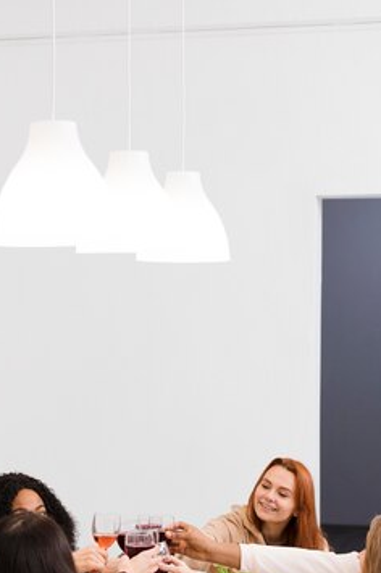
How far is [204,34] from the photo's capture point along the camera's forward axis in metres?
5.27

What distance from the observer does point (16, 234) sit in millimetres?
2815

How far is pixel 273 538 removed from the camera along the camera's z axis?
4262 mm

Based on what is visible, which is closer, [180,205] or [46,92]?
[180,205]

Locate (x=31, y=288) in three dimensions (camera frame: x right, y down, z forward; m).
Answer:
(-0.62, 0.01, 5.41)

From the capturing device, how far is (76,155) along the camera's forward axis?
286 cm

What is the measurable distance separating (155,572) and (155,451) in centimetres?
221

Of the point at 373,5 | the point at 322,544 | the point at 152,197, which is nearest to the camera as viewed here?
the point at 152,197

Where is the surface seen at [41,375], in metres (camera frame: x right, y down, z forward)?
(-0.58, 0.35, 5.39)

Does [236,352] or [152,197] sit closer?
[152,197]

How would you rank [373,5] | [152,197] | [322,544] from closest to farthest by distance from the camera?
[152,197], [322,544], [373,5]

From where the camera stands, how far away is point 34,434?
5.39 metres

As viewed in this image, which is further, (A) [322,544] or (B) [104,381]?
(B) [104,381]

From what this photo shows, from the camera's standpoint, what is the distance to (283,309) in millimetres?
5186

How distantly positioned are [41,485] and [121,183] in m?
1.45

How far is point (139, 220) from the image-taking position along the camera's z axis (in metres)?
3.09

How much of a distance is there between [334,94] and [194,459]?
1464 millimetres

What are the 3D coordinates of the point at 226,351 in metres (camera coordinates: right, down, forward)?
(0.14, 0.24, 5.24)

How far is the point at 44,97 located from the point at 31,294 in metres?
0.77

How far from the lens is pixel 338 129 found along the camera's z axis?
5.16m

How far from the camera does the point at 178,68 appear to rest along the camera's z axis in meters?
5.31

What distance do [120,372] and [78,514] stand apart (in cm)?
57

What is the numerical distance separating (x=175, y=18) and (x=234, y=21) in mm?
233
